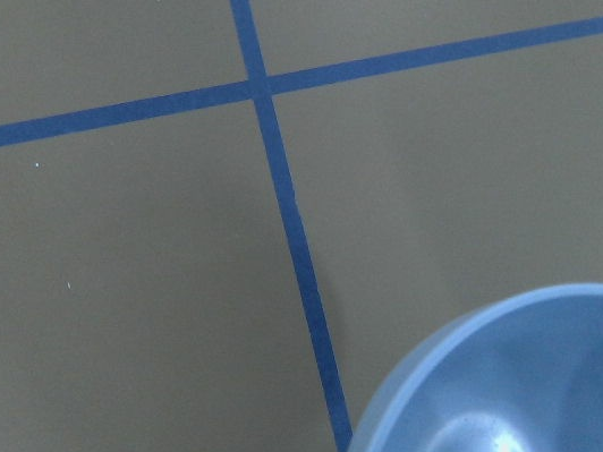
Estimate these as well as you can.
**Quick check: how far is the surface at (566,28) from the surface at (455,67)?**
3.0 inches

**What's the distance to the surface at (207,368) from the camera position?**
10.7 inches

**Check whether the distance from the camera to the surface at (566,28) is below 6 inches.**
nope

